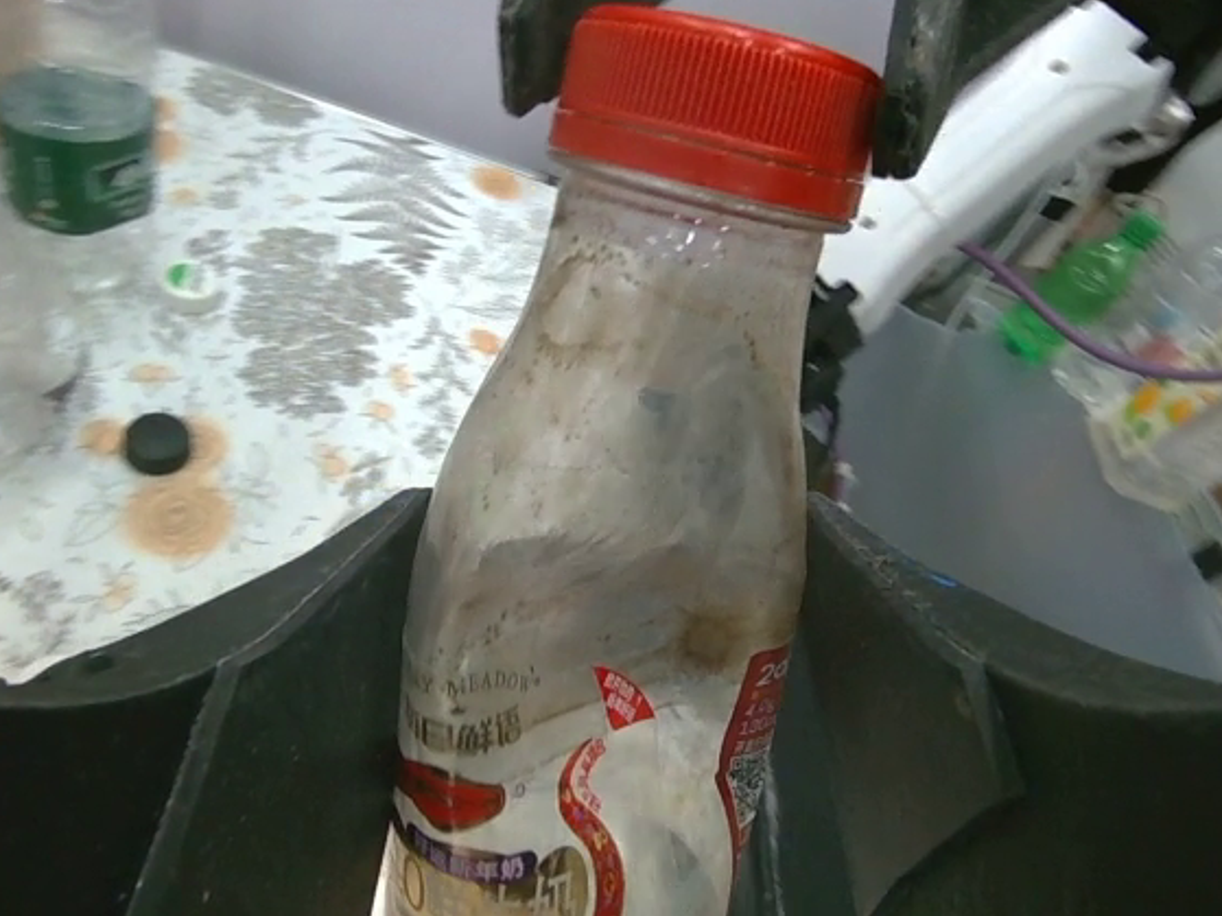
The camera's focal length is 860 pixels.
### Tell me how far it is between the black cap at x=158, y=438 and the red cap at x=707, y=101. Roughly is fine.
around 0.39 m

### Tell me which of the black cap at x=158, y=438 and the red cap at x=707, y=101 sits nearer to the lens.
the red cap

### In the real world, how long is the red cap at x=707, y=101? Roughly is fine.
around 0.03 m

